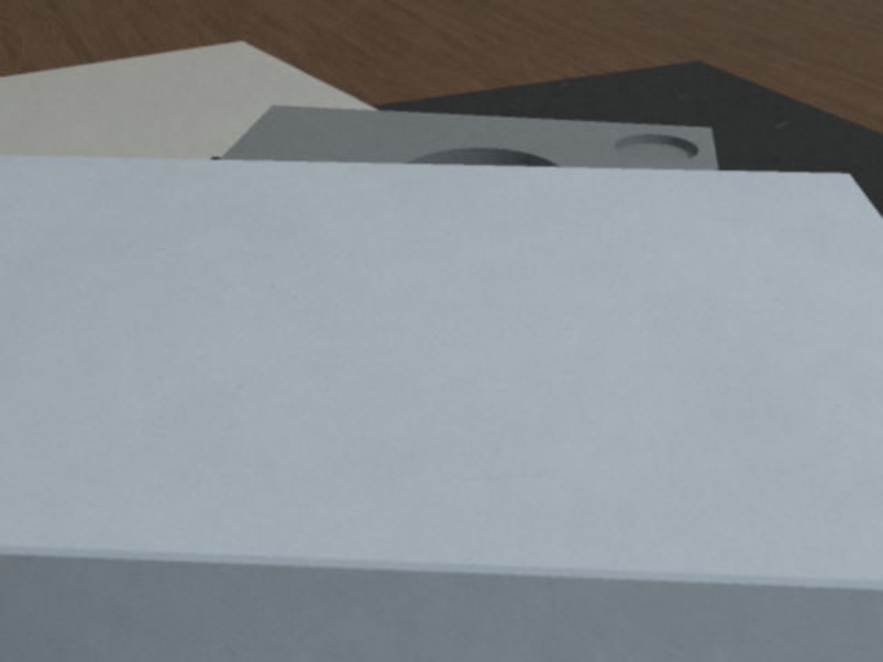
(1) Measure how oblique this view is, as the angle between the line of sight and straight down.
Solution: Roughly 61°
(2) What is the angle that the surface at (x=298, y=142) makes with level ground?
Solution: Roughly 0°
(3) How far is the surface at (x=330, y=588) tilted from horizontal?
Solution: Roughly 90°
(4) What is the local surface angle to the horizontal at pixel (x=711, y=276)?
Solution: Roughly 0°
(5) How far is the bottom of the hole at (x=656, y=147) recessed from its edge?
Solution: Roughly 0.003 metres
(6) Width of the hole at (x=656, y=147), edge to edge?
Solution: Roughly 0.028 metres
